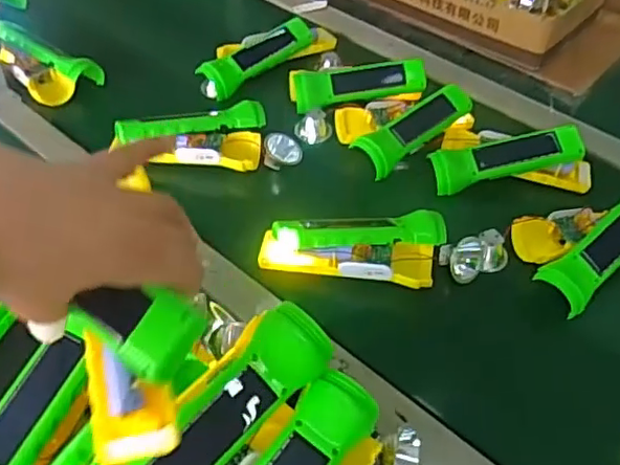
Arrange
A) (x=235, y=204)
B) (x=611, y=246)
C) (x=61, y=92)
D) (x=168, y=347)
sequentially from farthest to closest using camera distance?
1. (x=61, y=92)
2. (x=235, y=204)
3. (x=611, y=246)
4. (x=168, y=347)

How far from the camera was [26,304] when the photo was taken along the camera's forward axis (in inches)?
10.95

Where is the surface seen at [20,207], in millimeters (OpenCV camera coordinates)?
(-117, -10, 251)

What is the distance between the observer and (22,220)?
0.829ft

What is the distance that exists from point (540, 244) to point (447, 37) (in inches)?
15.10

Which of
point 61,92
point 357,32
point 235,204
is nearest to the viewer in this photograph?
point 235,204

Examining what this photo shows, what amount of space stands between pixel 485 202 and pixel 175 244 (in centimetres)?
47.1

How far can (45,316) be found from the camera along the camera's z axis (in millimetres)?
294

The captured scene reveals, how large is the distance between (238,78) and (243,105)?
0.285 ft

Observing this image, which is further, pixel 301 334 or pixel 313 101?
pixel 313 101

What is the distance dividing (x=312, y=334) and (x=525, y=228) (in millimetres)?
335

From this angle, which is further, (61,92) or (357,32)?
(357,32)

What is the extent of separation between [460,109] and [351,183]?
0.152 m

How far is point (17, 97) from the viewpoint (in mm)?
771

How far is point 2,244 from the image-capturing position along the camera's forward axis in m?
0.249

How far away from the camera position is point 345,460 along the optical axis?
1.286ft

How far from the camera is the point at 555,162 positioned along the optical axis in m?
0.681

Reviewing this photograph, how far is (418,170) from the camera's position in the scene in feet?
2.372

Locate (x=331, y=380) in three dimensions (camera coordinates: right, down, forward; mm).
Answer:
(14, 95, 401)

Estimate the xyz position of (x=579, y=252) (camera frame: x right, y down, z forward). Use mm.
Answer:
(255, 19, 590)

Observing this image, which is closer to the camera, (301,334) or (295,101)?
(301,334)

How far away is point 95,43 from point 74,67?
98mm

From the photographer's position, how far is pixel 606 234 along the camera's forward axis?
0.601 m
